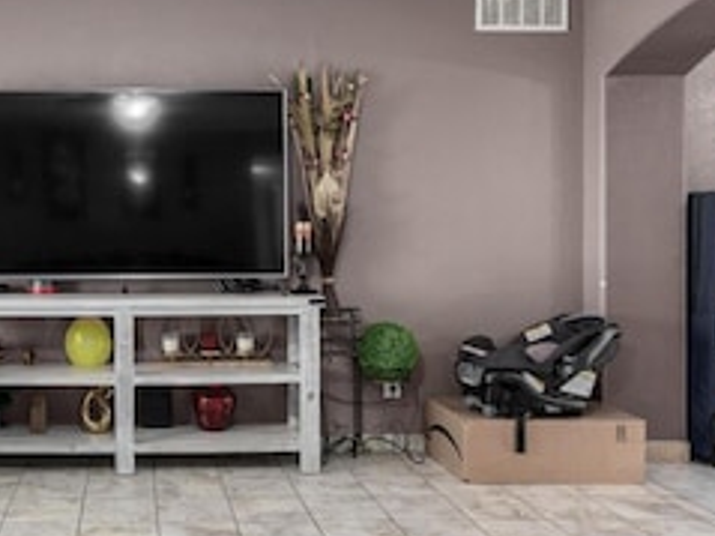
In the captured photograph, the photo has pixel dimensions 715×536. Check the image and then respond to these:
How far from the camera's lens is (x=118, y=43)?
4125mm

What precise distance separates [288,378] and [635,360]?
1.72 meters

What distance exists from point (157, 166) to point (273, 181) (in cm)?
57

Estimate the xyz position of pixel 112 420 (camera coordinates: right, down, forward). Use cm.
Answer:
(-121, 75, 410)

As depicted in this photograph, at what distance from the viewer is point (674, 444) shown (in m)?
4.72

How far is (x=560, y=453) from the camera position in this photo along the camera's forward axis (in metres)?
4.17

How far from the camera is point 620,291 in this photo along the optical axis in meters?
4.62

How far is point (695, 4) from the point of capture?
12.5 ft

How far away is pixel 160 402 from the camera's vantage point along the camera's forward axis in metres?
4.12

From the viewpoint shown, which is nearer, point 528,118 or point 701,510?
point 701,510

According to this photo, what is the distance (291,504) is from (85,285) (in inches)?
57.0

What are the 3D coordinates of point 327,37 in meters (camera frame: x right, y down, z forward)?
(-0.18, -1.18, 4.41)

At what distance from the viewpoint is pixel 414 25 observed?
451cm

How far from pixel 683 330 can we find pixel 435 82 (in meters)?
1.69

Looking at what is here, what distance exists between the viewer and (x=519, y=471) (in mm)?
4139

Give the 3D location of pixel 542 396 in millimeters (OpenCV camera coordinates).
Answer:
(752, 553, 4152)

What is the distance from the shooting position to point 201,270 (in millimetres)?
4098

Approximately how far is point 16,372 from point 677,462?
320 cm

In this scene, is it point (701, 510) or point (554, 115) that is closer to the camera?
point (701, 510)

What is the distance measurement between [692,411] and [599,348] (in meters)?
0.89
